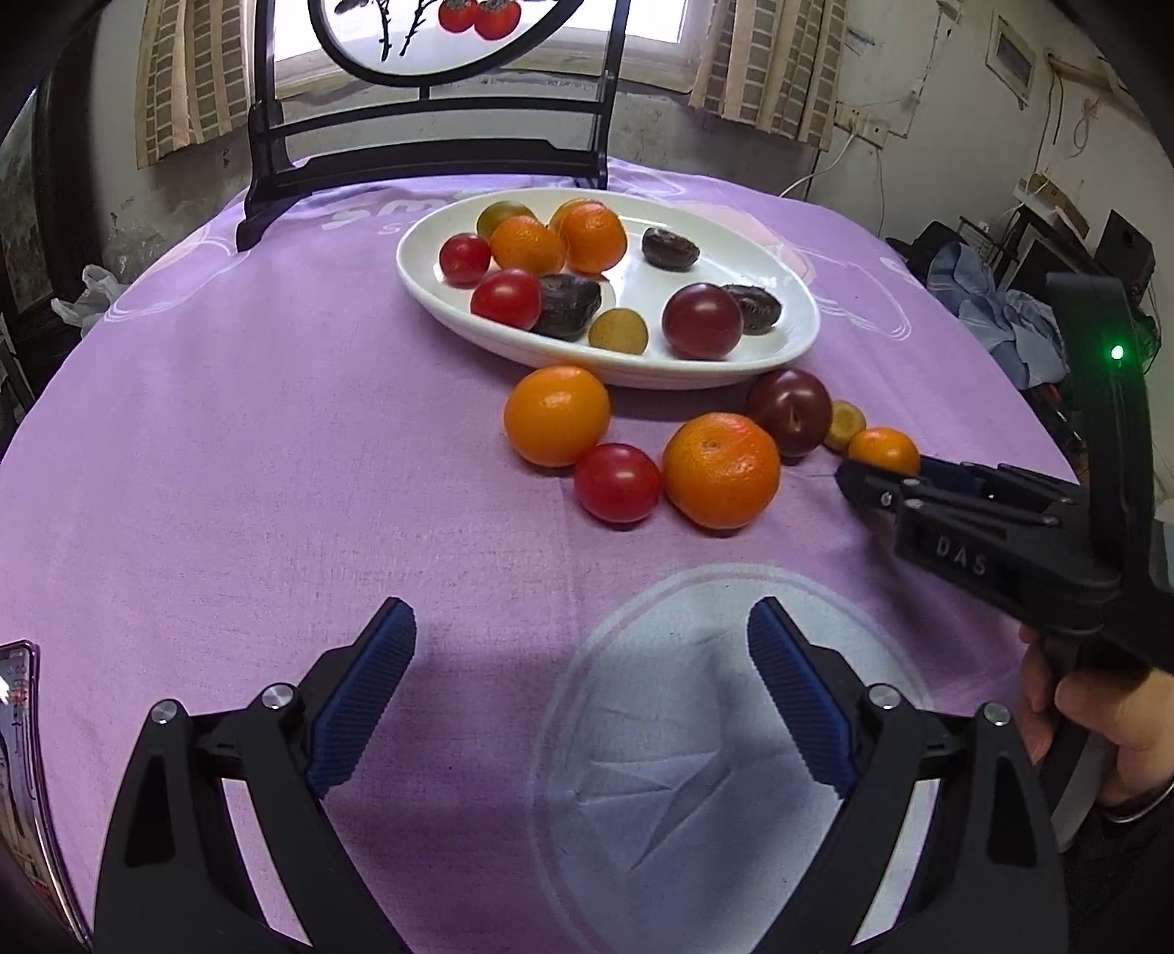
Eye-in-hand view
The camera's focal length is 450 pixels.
the red tomato at (617, 478) broader than 2 inches No
Tell me the distance from the viewpoint to the red tomato at (617, 478). About 5.8 inches.
How far is the small orange fruit at (723, 468) from where the picture was taken? Around 5.8 inches.
What is the true 3D distance from the small orange fruit at (723, 468) to the white plate at (731, 260)? Looks like 9.3 inches.
